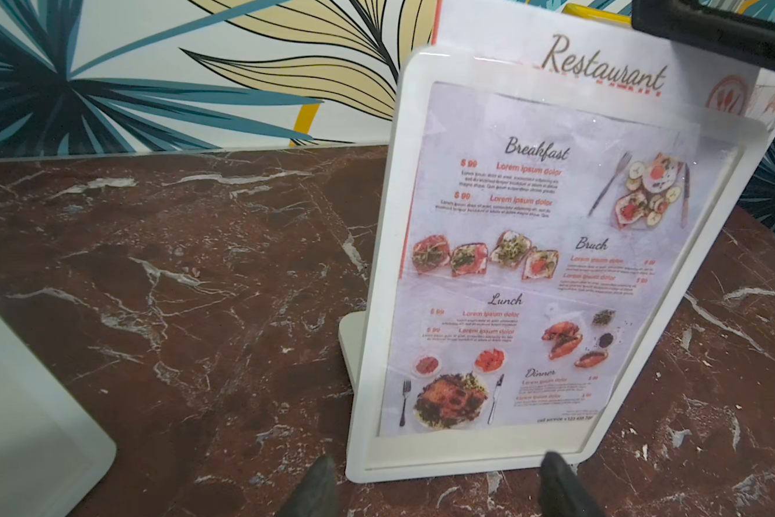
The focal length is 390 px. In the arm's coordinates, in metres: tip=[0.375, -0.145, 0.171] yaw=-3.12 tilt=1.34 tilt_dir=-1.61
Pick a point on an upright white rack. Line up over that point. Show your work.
Upright white rack: pixel (454, 457)
Where the gripper would land: below the image
Offset right in the image ≈ 0.048 m
Offset up in the image ≈ 0.064 m
Image right, in the arm's axes = (cos(yaw), sin(yaw)) = (cos(-3.12), sin(-3.12)) = (-1.000, -0.022)
Image up, in the arm's axes = (-sin(yaw), cos(yaw)) = (0.022, -1.000)
Move = offset right · image right + offset up · image up = 0.048 · (-1.000, -0.022) + 0.064 · (0.022, -1.000) = (-0.047, -0.065) m
New position = tip + move = (0.375, -0.145) + (-0.047, -0.065) = (0.328, -0.210) m
Length of the move = √((-0.047)² + (-0.065)²) = 0.080 m
Lined up to begin with (within 0.02 m)? 0.080 ≥ 0.02, so no
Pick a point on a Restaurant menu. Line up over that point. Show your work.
Restaurant menu: pixel (531, 260)
Where the gripper would land: below the image
Offset right in the image ≈ 0.047 m
Offset up in the image ≈ 0.093 m
Image right, in the arm's axes = (cos(yaw), sin(yaw)) = (cos(-3.12), sin(-3.12)) = (-1.000, -0.022)
Image up, in the arm's axes = (-sin(yaw), cos(yaw)) = (0.022, -1.000)
Move = offset right · image right + offset up · image up = 0.047 · (-1.000, -0.022) + 0.093 · (0.022, -1.000) = (-0.045, -0.094) m
New position = tip + move = (0.375, -0.145) + (-0.045, -0.094) = (0.330, -0.239) m
Length of the move = √((-0.045)² + (-0.094)²) = 0.104 m
Lined up to begin with (within 0.02 m)? 0.104 ≥ 0.02, so no
